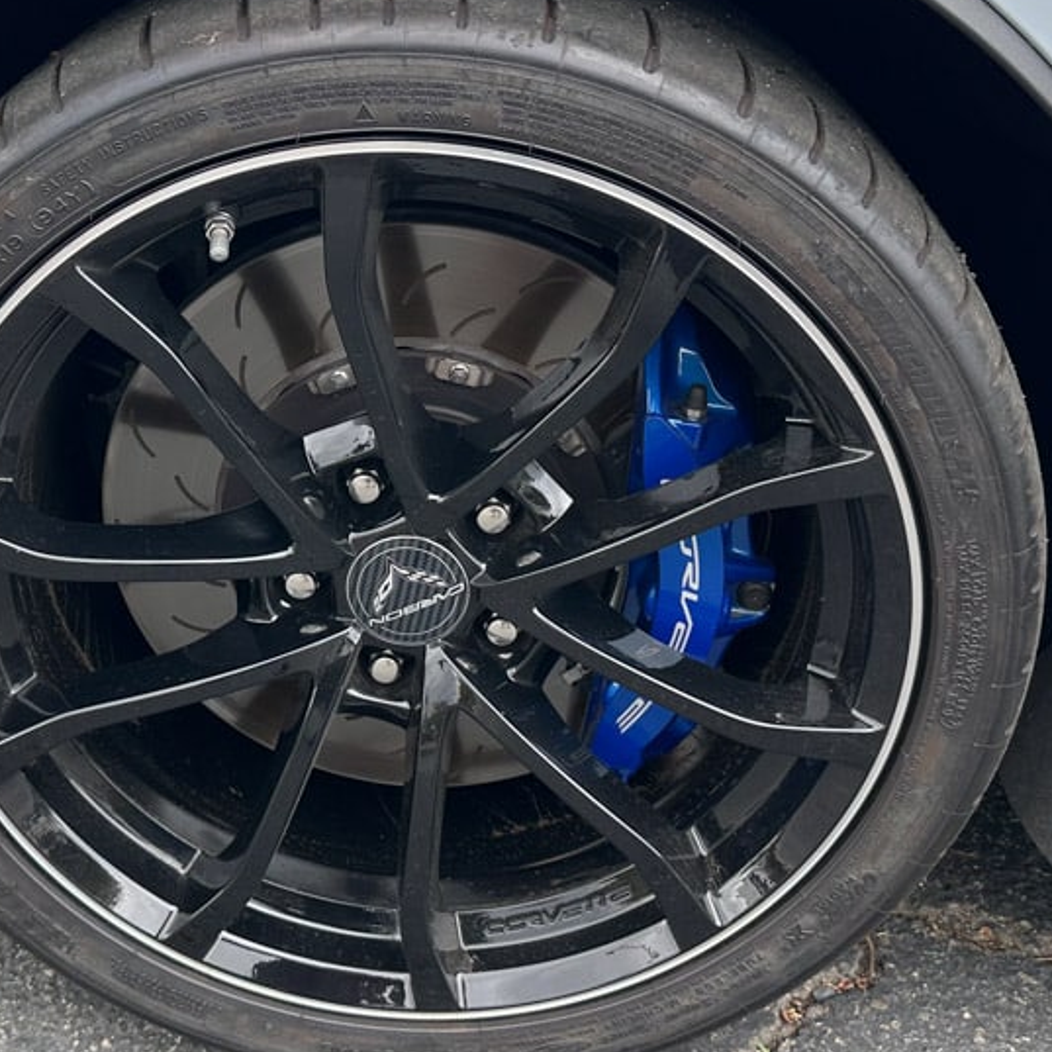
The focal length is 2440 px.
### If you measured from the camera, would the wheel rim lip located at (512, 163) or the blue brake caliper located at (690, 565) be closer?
The wheel rim lip

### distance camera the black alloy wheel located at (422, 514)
127.3 centimeters

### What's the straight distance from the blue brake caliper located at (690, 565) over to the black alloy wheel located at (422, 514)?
20.1 centimeters

